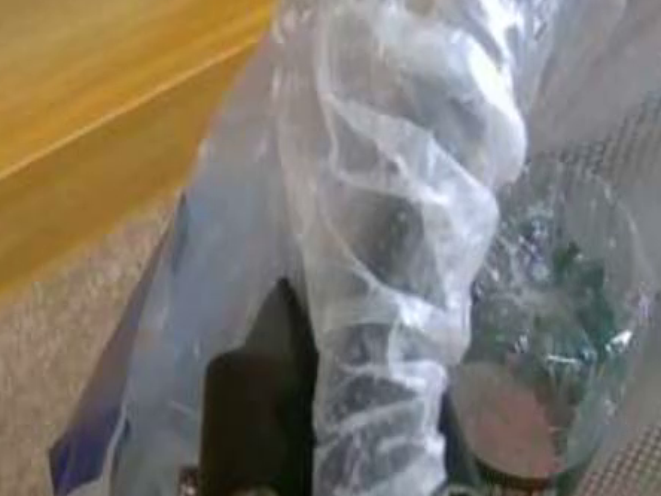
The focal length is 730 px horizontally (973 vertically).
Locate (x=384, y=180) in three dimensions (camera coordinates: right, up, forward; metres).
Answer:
(0.008, 0.007, 0.112)

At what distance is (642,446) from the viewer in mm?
222

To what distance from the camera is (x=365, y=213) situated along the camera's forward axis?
112 millimetres

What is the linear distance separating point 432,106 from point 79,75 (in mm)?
390

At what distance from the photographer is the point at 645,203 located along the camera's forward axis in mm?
195

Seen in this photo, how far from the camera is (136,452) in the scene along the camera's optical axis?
156 mm

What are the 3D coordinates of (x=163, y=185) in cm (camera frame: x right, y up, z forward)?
(-12.5, 3.5, 53.6)

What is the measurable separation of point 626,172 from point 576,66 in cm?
4.4

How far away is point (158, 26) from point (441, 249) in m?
0.435

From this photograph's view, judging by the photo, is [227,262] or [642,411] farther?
[642,411]

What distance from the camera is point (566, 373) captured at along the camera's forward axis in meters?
0.207

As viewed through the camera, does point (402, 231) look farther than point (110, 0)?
No

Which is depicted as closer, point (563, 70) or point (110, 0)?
point (563, 70)

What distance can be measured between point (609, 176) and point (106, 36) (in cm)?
37.8

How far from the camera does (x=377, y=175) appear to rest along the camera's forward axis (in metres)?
0.113

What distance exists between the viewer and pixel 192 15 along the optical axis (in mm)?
525

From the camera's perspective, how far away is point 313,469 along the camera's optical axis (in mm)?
104
